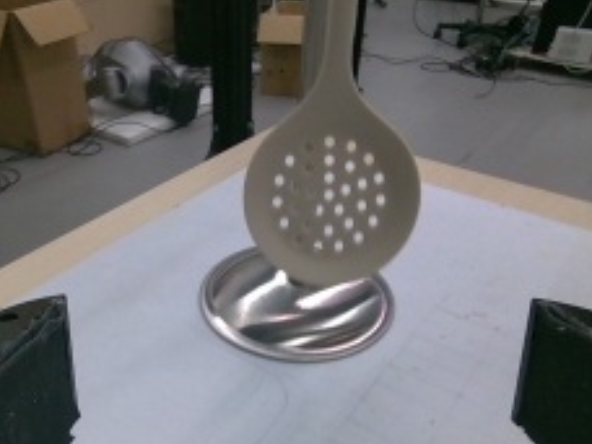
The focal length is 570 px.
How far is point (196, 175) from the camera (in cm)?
64.0
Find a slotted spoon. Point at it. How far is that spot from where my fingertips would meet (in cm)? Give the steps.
Where the fingertips would meet: at (287, 338), depth ≈ 11.4 cm
Slotted spoon: at (333, 193), depth ≈ 33.0 cm
Forward = object depth − fingertip depth = 33.0 − 11.4 = 21.6 cm
Right of the fingertips ≈ 4.6 cm
Down from the fingertips ≈ -7.1 cm
Straight-line distance = √(forward² + right² + down²) = √(21.6² + 4.6² + (-7.1)²) = 23.2 cm
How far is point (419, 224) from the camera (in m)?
0.525
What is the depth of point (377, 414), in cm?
34.4
